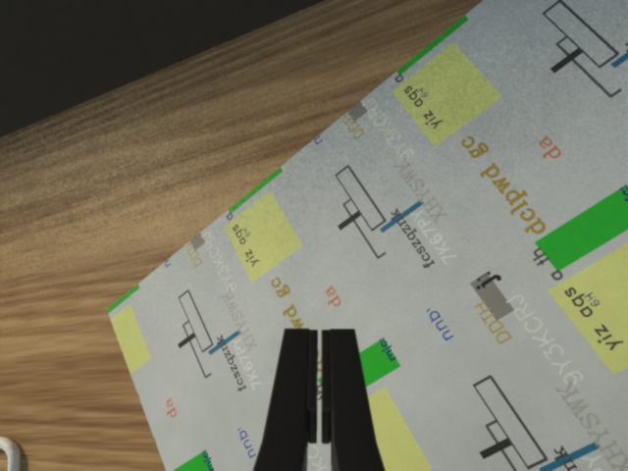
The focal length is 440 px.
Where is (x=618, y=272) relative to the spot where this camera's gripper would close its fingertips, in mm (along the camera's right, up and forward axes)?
(111, 14, 53)

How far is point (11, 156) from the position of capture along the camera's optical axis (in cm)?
33.0

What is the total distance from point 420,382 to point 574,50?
0.15 meters

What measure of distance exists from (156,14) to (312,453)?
0.54 metres

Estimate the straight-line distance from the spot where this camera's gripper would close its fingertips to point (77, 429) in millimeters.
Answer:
230

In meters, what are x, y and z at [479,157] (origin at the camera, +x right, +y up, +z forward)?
(0.071, 0.033, 0.188)

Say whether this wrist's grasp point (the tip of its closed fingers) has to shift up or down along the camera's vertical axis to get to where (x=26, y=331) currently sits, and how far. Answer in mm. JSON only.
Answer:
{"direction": "down", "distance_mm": 37}

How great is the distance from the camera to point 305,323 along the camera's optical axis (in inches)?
8.32

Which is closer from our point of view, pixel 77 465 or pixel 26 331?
pixel 77 465

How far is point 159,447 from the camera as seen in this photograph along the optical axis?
0.24 m

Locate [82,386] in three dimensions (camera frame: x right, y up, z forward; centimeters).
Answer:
(-14.0, -9.1, 26.7)

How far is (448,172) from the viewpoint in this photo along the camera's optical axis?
19.3cm

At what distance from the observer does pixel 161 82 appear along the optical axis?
275 mm

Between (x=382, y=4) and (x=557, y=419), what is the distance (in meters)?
0.20

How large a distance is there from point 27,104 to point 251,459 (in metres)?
0.72

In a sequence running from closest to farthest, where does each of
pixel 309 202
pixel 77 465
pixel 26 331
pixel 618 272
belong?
pixel 618 272
pixel 309 202
pixel 77 465
pixel 26 331

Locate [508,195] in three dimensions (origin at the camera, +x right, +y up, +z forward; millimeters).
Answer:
(80, 16, 181)

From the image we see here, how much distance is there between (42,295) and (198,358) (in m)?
0.14

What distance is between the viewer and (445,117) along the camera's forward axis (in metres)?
0.20

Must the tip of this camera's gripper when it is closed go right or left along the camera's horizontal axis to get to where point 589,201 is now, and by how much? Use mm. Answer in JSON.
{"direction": "right", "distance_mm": 104}

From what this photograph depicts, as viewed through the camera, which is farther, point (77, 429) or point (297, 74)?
point (77, 429)

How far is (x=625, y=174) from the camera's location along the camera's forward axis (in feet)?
0.54

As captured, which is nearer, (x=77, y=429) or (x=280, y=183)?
(x=280, y=183)

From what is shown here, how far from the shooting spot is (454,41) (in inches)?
7.87

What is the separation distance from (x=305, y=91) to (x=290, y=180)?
4.7cm

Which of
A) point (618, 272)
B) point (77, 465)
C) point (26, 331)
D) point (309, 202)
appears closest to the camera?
point (618, 272)

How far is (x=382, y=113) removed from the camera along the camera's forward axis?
0.21 metres
